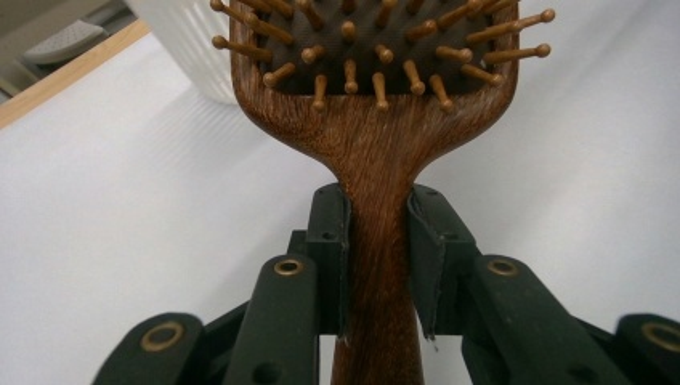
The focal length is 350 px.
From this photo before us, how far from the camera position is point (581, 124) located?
0.617ft

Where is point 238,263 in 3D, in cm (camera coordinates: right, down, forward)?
(-5.5, 3.9, 18.9)

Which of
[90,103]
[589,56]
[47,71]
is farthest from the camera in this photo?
[47,71]

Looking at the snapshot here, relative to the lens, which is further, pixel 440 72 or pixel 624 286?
pixel 624 286

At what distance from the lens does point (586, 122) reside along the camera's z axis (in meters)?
0.188

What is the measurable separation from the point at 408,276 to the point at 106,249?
20.9 cm

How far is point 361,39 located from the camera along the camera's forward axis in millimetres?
76

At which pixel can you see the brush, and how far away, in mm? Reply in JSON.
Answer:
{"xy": [377, 137], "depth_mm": 78}

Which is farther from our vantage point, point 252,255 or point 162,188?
point 162,188

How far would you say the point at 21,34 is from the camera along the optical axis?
1046 mm

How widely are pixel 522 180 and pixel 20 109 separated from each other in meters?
0.457

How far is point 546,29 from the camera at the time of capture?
0.231 m

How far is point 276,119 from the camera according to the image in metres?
0.078

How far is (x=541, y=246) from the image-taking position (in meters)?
0.160

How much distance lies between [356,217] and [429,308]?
26mm

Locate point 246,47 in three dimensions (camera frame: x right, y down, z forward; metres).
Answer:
(-0.020, -0.031, 0.074)

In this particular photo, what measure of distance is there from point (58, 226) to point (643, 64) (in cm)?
37.9

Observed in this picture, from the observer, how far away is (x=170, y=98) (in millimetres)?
281
